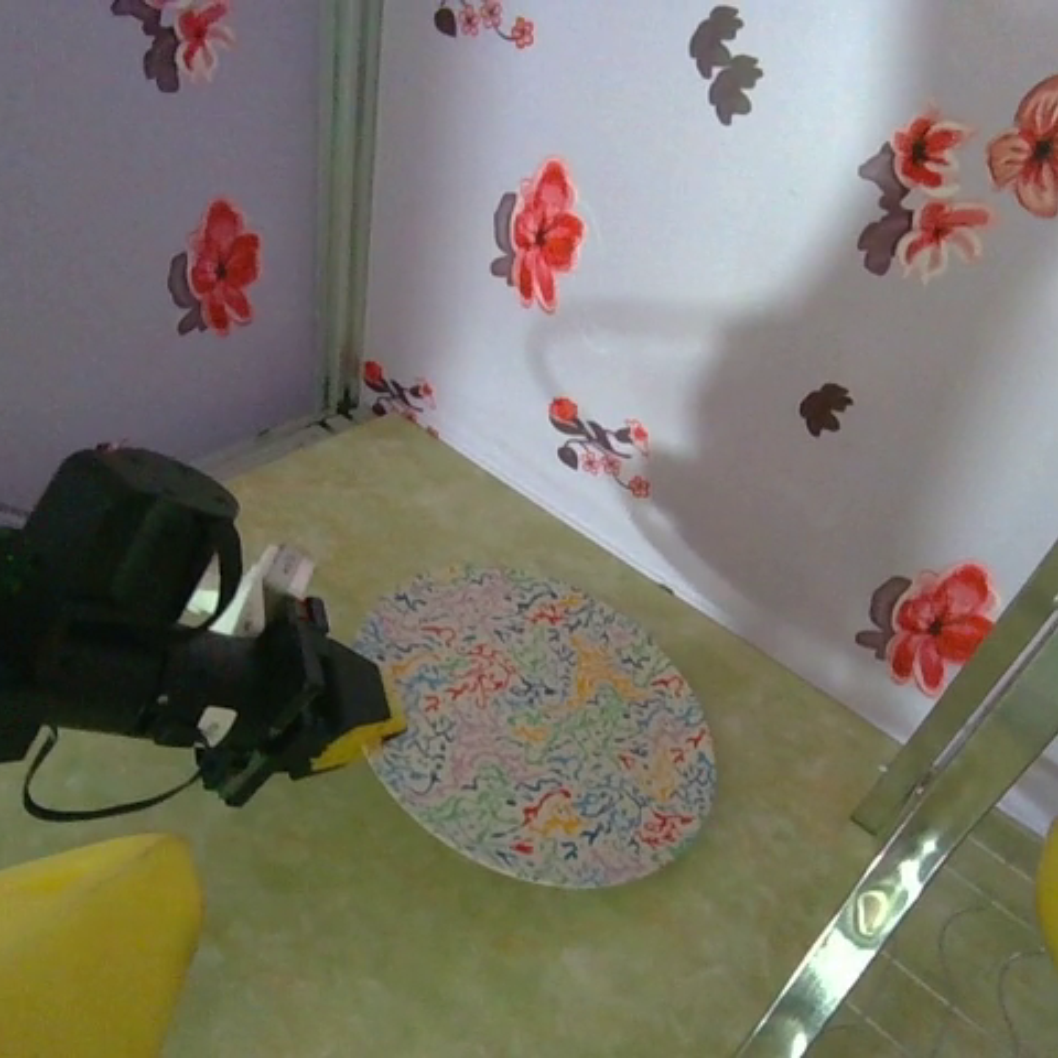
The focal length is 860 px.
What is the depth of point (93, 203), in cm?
61.2
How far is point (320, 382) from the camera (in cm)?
87.3
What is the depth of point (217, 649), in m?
0.404
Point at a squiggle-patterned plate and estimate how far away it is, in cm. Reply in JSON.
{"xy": [554, 754], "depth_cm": 54.8}
